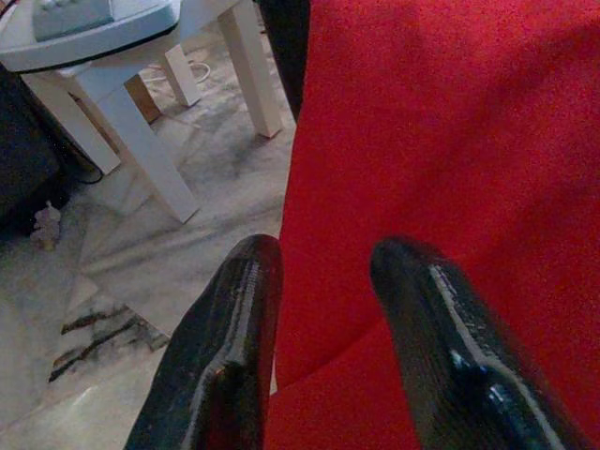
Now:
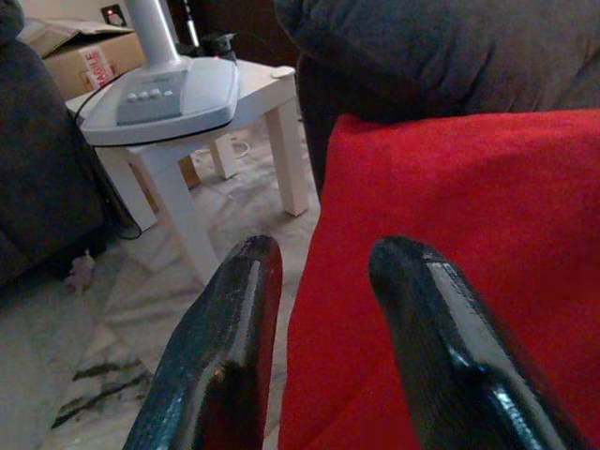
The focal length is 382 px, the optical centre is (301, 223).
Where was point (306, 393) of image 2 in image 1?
[297, 312]
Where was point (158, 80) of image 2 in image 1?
out of view
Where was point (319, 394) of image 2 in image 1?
[312, 311]
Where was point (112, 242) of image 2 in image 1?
[74, 189]
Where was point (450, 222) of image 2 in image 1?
[452, 79]
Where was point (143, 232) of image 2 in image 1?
[107, 174]
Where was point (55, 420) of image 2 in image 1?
[51, 374]
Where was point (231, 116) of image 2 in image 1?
[175, 19]
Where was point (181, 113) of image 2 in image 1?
[112, 19]
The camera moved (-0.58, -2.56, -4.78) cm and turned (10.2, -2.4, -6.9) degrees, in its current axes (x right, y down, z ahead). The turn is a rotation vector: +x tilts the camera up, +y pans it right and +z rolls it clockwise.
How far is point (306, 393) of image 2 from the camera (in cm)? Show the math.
Same point in image 1: (297, 312)
Lens distortion: small
Corrected for the turn = (297, 312) rotated by (-10.2, 2.4, 6.9) degrees = (298, 387)
Parallax in x = 298 - 306 = -8 px, too small to triangulate
Depth ~ 31.4 cm
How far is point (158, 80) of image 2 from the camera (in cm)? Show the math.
Same point in image 1: out of view, so can't triangulate
Depth ~ 60.1 cm
